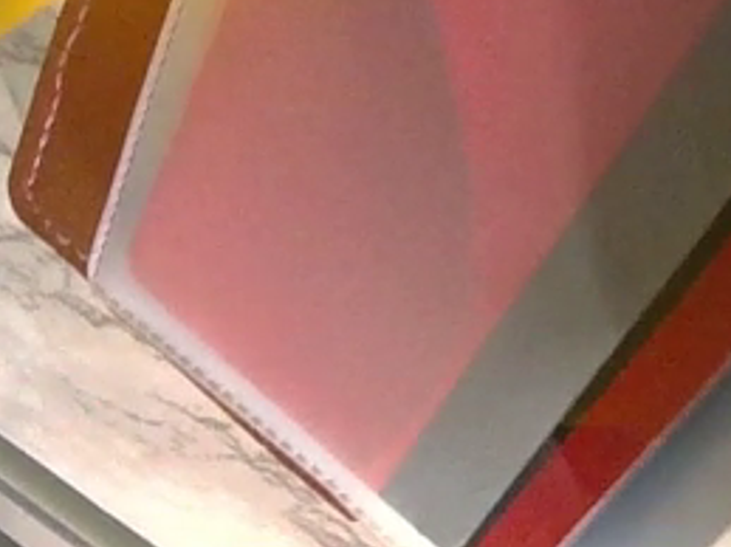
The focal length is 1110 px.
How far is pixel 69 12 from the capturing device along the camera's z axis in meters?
0.119

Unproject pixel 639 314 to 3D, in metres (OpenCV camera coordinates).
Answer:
(0.023, 0.003, 0.091)

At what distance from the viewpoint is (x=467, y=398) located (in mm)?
105

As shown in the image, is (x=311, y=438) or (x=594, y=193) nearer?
(x=594, y=193)

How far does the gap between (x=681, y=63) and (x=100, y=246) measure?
71 millimetres

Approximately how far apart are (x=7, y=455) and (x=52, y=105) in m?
0.068

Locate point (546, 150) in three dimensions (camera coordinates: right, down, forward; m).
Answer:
(0.015, -0.010, 0.089)

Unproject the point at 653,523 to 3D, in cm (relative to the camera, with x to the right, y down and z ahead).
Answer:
(2.6, 2.3, 10.2)

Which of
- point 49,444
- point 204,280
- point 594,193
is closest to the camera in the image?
point 594,193

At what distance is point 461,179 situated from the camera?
0.095 metres

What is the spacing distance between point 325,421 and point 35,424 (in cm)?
6.5

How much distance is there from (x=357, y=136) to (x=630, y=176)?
1.01 inches

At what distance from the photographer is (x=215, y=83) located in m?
0.106

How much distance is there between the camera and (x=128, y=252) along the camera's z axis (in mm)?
121

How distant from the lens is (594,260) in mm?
91

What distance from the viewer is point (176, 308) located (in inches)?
4.78

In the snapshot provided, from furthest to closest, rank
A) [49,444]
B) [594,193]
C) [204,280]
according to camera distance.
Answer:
[49,444] > [204,280] > [594,193]

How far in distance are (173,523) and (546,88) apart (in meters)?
0.095

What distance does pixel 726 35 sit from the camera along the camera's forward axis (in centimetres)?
7.7

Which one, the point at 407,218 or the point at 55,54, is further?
the point at 55,54

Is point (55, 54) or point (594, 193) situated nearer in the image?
point (594, 193)

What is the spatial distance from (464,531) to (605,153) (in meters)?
0.045

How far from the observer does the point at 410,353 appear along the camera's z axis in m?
0.106
